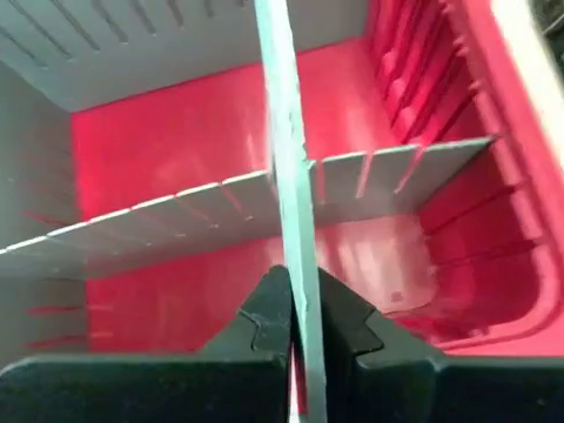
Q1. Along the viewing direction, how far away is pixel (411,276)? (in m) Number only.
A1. 0.311

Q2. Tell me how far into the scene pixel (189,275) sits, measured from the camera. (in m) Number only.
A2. 0.308

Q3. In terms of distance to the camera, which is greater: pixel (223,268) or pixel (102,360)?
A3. pixel (223,268)

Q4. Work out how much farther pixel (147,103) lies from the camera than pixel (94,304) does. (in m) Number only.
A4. 0.052

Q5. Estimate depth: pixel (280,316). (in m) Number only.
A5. 0.071

